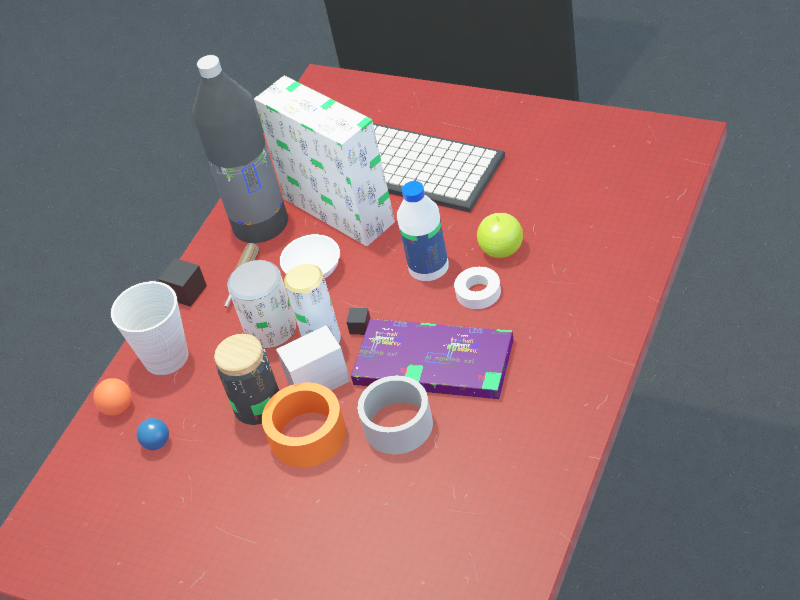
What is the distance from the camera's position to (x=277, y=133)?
1993 mm

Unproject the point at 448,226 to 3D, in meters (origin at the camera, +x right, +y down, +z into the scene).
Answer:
(0.072, -0.109, 2.027)

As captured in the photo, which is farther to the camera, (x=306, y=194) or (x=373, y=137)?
(x=306, y=194)

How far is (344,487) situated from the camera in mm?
1741

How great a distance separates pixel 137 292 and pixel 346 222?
0.329 meters

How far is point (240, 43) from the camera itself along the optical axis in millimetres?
3907

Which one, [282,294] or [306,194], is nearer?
[282,294]

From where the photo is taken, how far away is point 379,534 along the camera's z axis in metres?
1.686

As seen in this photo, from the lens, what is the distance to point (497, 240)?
192.5cm

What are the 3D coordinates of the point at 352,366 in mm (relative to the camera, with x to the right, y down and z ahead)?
(-65, 91, 1874)

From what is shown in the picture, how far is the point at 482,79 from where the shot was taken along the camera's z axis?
3.374 meters

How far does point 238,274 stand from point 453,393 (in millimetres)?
338

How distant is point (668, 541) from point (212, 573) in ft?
3.934

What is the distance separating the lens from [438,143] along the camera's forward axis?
2130 millimetres

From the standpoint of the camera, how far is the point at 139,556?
5.642 ft

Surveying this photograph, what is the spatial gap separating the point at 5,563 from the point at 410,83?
1.012 m

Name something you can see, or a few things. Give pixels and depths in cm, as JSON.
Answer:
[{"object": "box", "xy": [326, 159], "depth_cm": 193.6}, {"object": "jar", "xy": [245, 376], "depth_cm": 175.5}]
